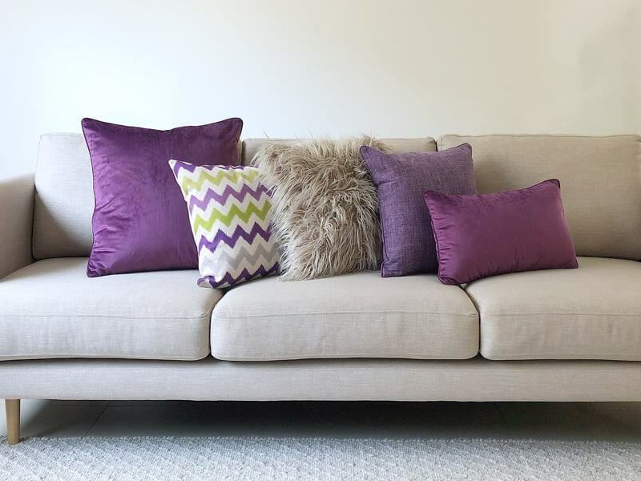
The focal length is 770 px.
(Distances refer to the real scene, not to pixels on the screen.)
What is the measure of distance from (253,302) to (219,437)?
0.46 metres

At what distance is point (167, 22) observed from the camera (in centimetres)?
347

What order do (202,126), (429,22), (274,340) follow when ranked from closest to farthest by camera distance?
(274,340) < (202,126) < (429,22)

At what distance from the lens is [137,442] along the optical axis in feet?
7.28

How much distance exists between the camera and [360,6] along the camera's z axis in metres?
3.44

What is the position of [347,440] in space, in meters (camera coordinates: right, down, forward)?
(0.08, 0.58, 2.23)

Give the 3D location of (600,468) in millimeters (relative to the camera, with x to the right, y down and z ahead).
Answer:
(752, 612, 2051)

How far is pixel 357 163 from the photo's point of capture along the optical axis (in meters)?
2.49

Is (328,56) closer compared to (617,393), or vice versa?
(617,393)

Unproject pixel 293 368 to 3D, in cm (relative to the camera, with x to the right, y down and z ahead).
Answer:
(-7, 35, 207)

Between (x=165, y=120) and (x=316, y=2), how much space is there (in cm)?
87

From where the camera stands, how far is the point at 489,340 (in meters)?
2.04

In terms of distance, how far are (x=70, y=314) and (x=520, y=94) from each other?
232 cm

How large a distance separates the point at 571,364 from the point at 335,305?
663 mm

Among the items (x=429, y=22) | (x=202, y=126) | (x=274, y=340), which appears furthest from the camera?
(x=429, y=22)

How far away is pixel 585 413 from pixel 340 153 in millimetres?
1144

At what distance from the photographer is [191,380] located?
2.08 meters

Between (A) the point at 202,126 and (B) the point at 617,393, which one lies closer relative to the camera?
(B) the point at 617,393

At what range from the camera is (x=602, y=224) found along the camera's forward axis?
2665 mm

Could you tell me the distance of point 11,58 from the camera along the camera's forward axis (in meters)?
3.52

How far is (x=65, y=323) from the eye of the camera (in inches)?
80.1

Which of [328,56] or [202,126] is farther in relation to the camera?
[328,56]

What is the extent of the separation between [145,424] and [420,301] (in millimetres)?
945
